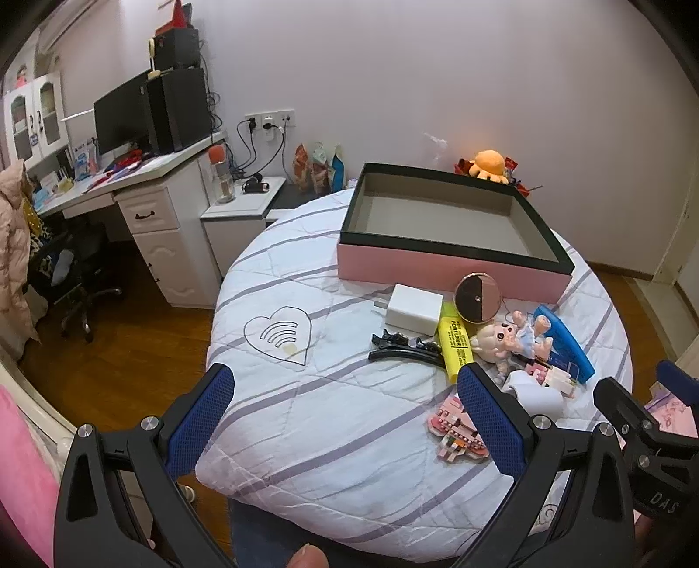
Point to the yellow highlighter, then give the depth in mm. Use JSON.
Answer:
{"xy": [457, 343], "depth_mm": 206}

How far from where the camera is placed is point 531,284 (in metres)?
0.255

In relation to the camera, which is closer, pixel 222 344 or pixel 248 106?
pixel 222 344

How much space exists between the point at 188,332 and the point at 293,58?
4.459ft

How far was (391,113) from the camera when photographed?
3.326 feet

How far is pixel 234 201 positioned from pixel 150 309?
2.619 feet

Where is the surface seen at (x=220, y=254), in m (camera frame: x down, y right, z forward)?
(-0.156, -0.573, 1.162)

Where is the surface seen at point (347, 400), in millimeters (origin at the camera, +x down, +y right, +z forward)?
(87, 3, 196)

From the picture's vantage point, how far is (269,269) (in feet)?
1.017

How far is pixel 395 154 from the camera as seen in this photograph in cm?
114.7

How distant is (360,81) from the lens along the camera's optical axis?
92.0cm

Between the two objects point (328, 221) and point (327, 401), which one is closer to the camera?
point (327, 401)

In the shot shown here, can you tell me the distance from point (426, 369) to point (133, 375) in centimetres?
132.1

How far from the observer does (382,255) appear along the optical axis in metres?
0.271

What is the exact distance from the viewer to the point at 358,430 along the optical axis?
17.8 cm

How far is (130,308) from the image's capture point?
123.1cm

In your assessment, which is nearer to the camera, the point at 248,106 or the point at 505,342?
the point at 505,342

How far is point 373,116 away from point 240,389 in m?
1.212
